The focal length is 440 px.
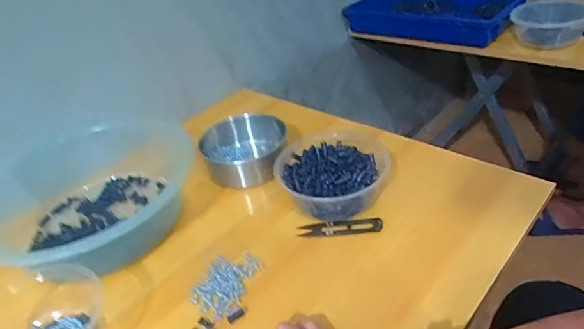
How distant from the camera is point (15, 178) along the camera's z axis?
592mm

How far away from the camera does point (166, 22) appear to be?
70.5 cm

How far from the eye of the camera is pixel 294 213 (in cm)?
55.1

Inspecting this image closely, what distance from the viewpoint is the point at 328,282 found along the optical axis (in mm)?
458

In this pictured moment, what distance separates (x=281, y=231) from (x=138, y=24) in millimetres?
396

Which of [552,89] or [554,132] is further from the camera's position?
[554,132]

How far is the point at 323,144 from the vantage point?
0.573 meters

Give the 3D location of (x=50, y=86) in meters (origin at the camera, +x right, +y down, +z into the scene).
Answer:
(-0.330, -0.106, 0.594)

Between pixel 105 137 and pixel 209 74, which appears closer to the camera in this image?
pixel 105 137

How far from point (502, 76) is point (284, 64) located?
0.468 m

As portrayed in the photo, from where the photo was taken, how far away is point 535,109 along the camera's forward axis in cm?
107.6

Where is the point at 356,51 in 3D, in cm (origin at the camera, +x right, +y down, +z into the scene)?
(15.6, -27.1, 104.6)

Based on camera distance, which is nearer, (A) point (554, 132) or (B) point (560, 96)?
(B) point (560, 96)

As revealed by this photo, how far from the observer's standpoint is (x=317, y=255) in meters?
0.488

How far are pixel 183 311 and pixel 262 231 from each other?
0.445 feet

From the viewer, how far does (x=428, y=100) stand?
4.023 ft

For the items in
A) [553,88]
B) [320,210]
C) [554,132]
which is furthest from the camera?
[554,132]

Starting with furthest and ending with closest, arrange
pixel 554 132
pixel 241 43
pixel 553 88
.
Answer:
pixel 554 132, pixel 553 88, pixel 241 43

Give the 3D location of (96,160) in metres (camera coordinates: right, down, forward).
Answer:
(-0.288, -0.005, 0.641)

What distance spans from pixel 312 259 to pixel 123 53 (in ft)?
1.374

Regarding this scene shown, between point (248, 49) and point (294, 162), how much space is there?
370 millimetres

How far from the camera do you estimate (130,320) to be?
1.485ft

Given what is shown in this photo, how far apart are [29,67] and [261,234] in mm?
380
